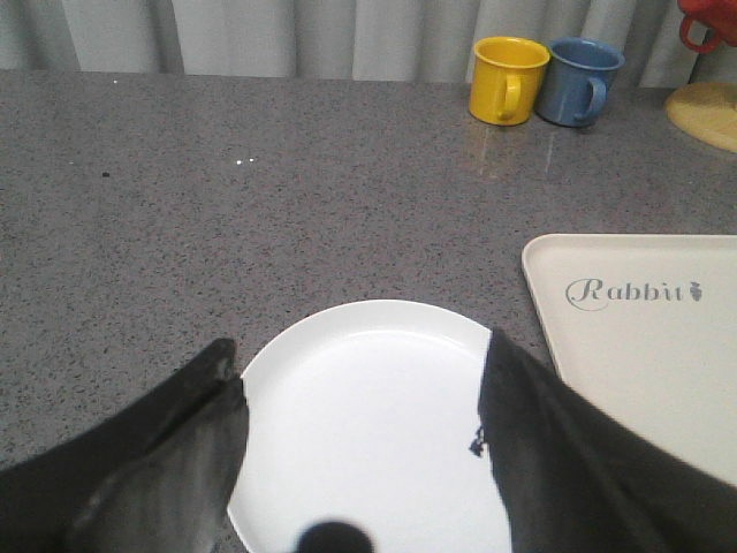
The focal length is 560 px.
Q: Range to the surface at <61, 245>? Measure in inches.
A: around 16.9 inches
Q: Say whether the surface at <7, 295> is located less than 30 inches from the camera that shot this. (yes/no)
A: yes
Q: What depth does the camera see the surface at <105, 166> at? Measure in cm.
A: around 51.1 centimetres
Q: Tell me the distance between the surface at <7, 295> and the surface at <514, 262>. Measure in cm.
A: around 36.1 centimetres
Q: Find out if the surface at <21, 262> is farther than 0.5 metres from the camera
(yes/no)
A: no
